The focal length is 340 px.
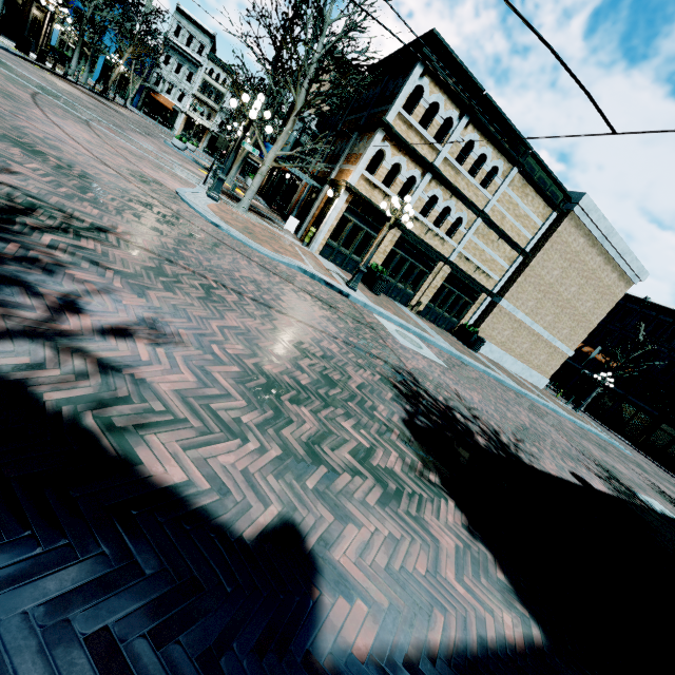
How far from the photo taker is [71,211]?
14.4 feet

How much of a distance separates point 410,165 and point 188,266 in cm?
1362

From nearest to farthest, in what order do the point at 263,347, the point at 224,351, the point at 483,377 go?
the point at 224,351
the point at 263,347
the point at 483,377

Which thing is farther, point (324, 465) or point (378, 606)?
point (324, 465)

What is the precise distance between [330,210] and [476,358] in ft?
33.5

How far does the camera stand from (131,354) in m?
2.63

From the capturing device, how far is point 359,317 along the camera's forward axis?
30.2 ft

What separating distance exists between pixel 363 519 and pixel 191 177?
1653 cm

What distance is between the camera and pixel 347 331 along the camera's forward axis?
7.13 meters

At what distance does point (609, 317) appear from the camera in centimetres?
4003

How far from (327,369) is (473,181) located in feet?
52.3

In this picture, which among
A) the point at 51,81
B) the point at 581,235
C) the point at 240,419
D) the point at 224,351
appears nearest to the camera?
the point at 240,419

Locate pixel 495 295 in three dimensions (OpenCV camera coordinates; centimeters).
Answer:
(934, -247, 1998)

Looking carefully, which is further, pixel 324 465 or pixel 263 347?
pixel 263 347

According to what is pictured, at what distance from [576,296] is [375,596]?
26181 mm

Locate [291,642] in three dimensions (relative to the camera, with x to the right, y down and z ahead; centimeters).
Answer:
(-21, 140, 155)

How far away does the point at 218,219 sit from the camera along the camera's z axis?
9.62 meters

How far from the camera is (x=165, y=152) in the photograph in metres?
18.3

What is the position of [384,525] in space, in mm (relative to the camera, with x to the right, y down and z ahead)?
(359, 1441, 2584)

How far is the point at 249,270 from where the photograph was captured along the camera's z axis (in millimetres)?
6902

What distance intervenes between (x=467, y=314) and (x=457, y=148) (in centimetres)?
915

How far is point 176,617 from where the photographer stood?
4.56 ft

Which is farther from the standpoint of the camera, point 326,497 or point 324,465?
point 324,465
